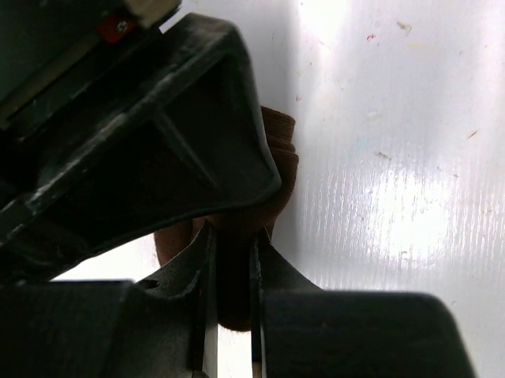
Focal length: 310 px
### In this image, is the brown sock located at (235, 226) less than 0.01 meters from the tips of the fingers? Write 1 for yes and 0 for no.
0

